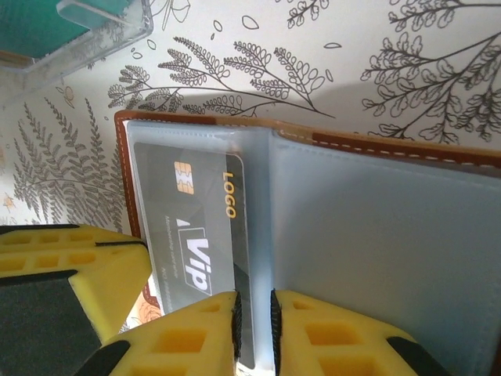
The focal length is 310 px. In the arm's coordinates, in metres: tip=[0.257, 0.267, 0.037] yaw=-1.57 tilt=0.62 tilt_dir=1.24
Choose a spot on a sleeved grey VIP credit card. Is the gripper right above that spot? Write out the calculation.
Sleeved grey VIP credit card: at (196, 227)
Going straight down, the gripper lands at: (271, 290)
Error right in the image: about -0.030 m
Error up in the image: about 0.017 m
Image right, in the arm's axes = (cos(yaw), sin(yaw)) = (cos(-1.57), sin(-1.57)) = (0.001, -1.000)
Image up, in the arm's axes = (-sin(yaw), cos(yaw)) = (1.000, 0.001)
Move = error right * image right + error up * image up = -0.030 * (0.001, -1.000) + 0.017 * (1.000, 0.001) = (0.017, 0.030) m
Target = tip + move = (0.257, 0.267) + (0.017, 0.030) = (0.274, 0.297) m
Distance to move = sqrt(0.017^2 + 0.030^2) = 0.034 m
Lined up (within 0.02 m)? 0.034 >= 0.02, so no
